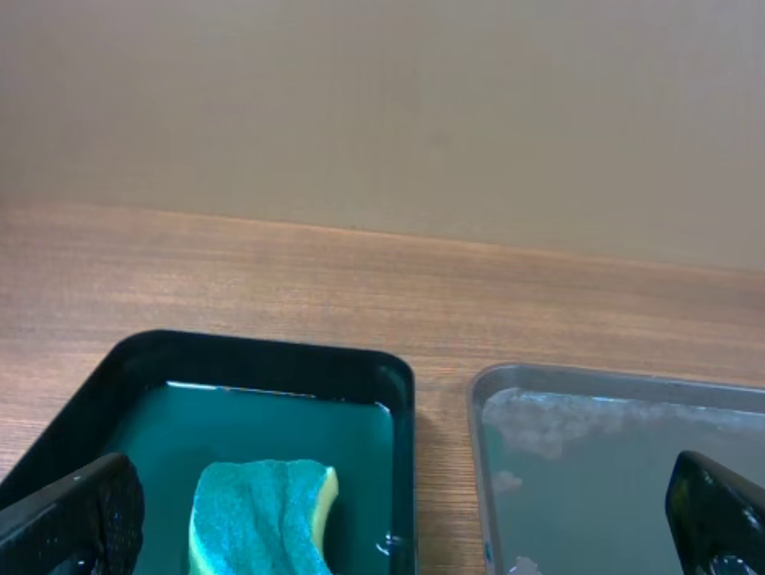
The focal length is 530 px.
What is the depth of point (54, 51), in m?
0.51
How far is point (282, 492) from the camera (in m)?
0.26
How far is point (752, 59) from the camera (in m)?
0.52
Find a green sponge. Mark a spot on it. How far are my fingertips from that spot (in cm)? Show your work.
Where the fingertips would meet: at (401, 482), depth ≈ 9.5 cm
Green sponge: at (262, 504), depth ≈ 24.8 cm
Ahead = object depth − fingertip depth = 24.8 − 9.5 = 15.3 cm
Right of the fingertips ≈ -6.7 cm
Down from the fingertips ≈ 6.5 cm
Distance = √(ahead² + right² + down²) = √(15.3² + (-6.7)² + 6.5²) = 17.9 cm
